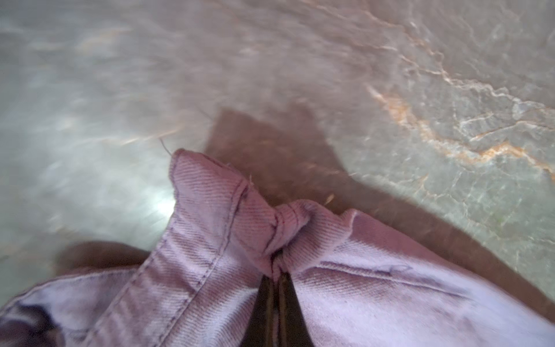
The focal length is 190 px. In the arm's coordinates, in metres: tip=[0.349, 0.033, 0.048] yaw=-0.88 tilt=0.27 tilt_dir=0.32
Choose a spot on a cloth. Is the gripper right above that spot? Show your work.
Cloth: pixel (380, 293)
Spot straight below the gripper: (270, 239)
Gap right in the image ≈ 0.062 m
Gap up in the image ≈ -0.020 m
Image right, in the arm's axes = (cos(yaw), sin(yaw)) = (cos(-0.88), sin(-0.88)) = (0.637, -0.771)
Image up, in the arm's axes = (-sin(yaw), cos(yaw)) = (0.771, 0.637)
Move = gap right * image right + gap up * image up = 0.062 * (0.637, -0.771) + (-0.020) * (0.771, 0.637) = (0.024, -0.061) m
New position = tip + move = (0.349, 0.033) + (0.024, -0.061) = (0.373, -0.028) m
Distance to move = sqrt(0.024^2 + (-0.061)^2) = 0.066 m
Lined up (within 0.02 m)? 0.066 >= 0.02, so no
